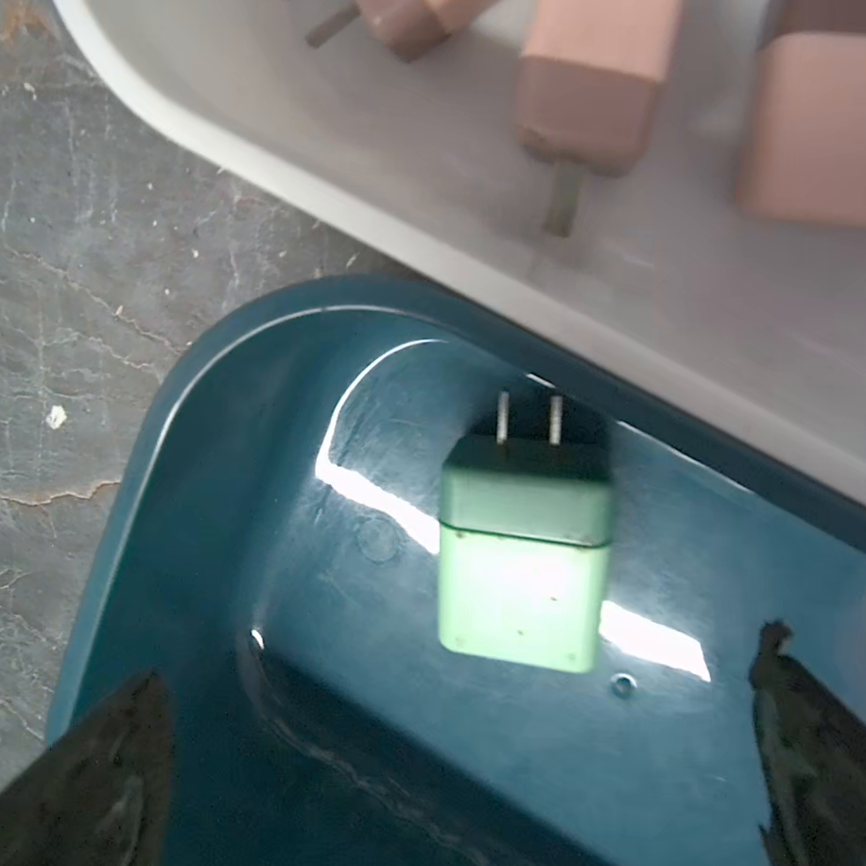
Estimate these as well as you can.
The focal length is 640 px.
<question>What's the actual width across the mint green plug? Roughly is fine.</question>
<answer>around 4 centimetres</answer>
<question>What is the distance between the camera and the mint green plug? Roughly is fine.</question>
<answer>around 15 centimetres</answer>
